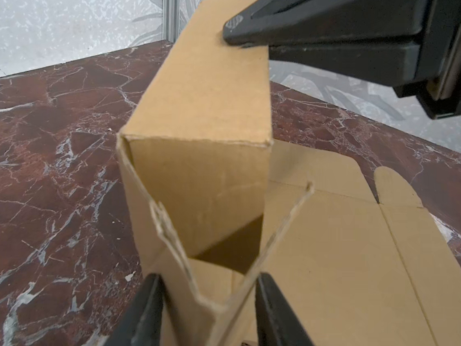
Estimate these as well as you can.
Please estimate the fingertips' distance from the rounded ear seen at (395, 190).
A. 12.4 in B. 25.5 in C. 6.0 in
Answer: A. 12.4 in
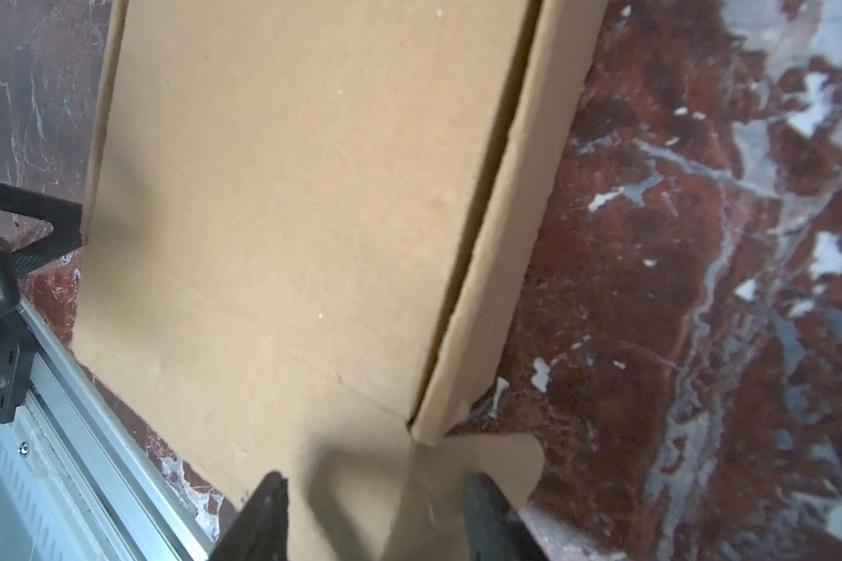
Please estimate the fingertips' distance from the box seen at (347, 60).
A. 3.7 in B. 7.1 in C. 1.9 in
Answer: A. 3.7 in
